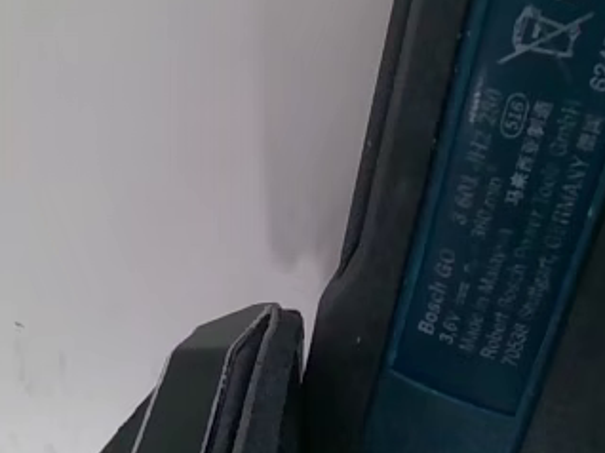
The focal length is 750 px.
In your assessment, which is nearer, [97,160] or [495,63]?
[495,63]

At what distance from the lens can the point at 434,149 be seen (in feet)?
0.214

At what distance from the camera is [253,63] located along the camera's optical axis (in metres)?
0.098

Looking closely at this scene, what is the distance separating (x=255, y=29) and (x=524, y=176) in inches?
1.81

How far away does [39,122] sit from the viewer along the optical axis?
0.358 ft

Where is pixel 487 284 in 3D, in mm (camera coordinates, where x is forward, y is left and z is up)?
(66, -17, -5)

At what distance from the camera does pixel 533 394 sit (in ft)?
0.222

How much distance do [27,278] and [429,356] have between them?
7.6 cm

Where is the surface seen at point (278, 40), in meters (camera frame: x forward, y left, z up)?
(0.095, 0.003, 0.023)

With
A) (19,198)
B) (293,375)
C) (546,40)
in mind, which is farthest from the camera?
(19,198)

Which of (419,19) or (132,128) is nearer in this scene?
(419,19)

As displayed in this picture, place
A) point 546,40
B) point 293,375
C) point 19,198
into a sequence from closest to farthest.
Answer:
1. point 546,40
2. point 293,375
3. point 19,198

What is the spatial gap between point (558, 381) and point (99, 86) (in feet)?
0.233

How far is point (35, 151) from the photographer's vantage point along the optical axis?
111 mm

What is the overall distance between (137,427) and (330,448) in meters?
0.022

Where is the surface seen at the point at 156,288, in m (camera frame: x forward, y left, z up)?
(0.117, 0.022, -0.009)

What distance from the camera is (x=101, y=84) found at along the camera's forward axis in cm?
10.4

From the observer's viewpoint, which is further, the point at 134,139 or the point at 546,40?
the point at 134,139

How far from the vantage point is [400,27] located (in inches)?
2.67

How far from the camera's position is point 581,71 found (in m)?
0.059

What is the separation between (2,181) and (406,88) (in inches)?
2.83

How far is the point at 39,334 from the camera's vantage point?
0.417 feet
